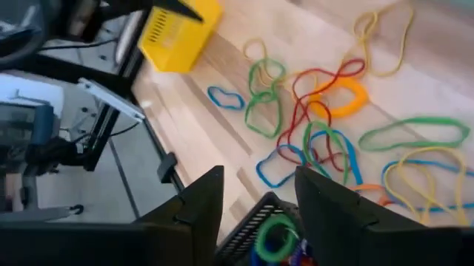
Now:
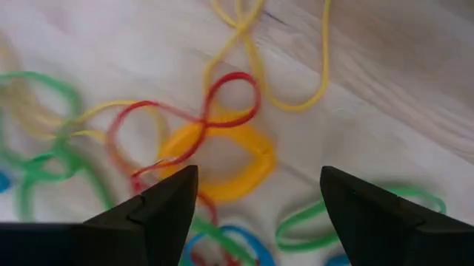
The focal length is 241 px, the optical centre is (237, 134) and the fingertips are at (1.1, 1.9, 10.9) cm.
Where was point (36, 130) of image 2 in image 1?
[265, 83]
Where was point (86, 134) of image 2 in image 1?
[282, 85]
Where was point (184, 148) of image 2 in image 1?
[323, 88]
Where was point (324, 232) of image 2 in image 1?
[391, 143]
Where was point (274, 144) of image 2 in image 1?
[369, 91]
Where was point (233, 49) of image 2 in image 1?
[357, 49]
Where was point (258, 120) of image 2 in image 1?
[363, 80]
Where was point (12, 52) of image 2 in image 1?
[266, 52]
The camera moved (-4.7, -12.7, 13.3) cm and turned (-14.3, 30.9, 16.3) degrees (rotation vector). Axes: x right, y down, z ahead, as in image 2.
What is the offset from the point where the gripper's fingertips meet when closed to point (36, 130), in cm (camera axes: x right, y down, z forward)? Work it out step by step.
Match in image 1: (265, 83)
Lens distortion: small
Without the rotation = (265, 83) rotated by (14.3, -30.9, -16.3) degrees = (95, 18)
Shift in y = 18 − 130 = -112 px
Pixels from centre = 18 − 134 = -116 px
Depth = (focal length × move down − pixels from centre × move ahead) / shift = (241 × (-12.7) − (-116) × 13.3) / (-112) = (-3060.7 − (-1542.8)) / (-112) = -1517.9 / (-112) = 13.6 cm
Right of the camera ≈ -11.5 cm
Down from the camera ≈ -0.2 cm
Offset = (right, down, depth) − fingertips = (-11.5, -0.2, 13.6) − (1.1, 1.9, 10.9) = (-12.6, -2.1, 2.7) cm
Between the fingers? no
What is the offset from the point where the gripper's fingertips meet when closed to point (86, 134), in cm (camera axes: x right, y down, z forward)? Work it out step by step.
Match in image 1: (282, 85)
Lens distortion: small
Without the rotation = (282, 85) rotated by (14.3, -30.9, -16.3) degrees = (118, 19)
Shift in y = 19 − 134 = -115 px
Pixels from centre = 19 − 134 = -115 px
Depth = (focal length × move down − pixels from centre × move ahead) / shift = (241 × (-12.7) − (-115) × 13.3) / (-115) = (-3060.7 − (-1529.5)) / (-115) = -1531.2 / (-115) = 13.3 cm
Right of the camera = (x − centre x) × depth / focal length = (86 − 237) × 13.3 / 241 = -8.3 cm
Down from the camera = (y − centre y) × depth / focal length = (134 − 134) × 13.3 / 241 = 0.0 cm
Offset = (right, down, depth) − fingertips = (-8.3, 0.0, 13.3) − (1.1, 1.9, 10.9) = (-9.4, -1.9, 2.4) cm
Between the fingers? no
